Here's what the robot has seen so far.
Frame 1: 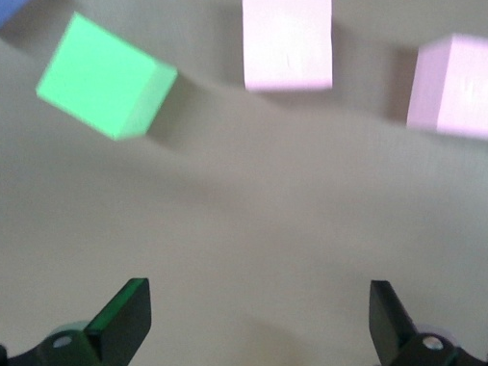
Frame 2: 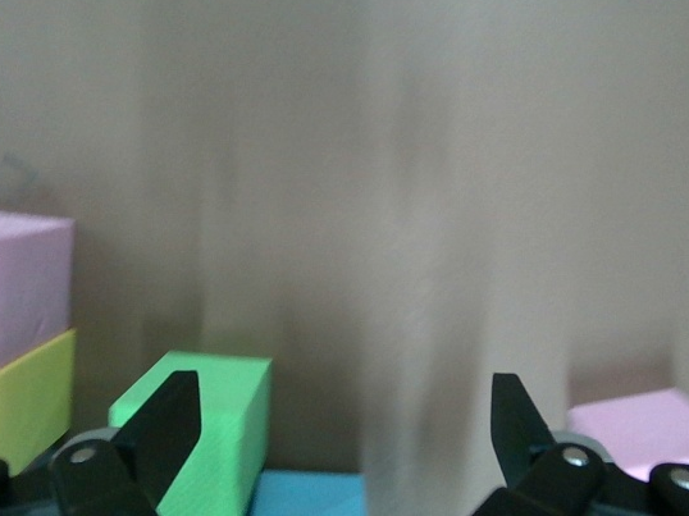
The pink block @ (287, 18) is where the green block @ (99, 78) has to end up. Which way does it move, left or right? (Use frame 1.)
right
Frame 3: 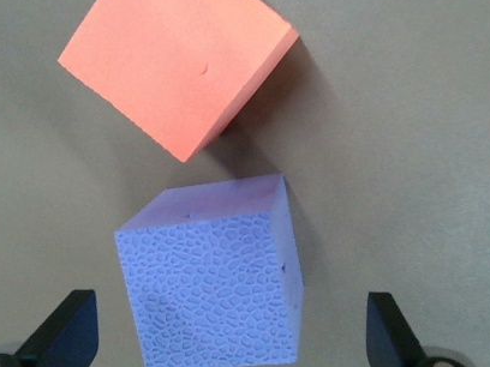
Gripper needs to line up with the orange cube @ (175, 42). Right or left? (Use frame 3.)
left
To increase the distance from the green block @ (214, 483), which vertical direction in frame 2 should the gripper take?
up
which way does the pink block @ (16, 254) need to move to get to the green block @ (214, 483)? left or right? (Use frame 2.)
right
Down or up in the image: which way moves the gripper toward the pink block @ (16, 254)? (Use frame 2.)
up
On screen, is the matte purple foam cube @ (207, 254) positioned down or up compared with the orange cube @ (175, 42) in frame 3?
down
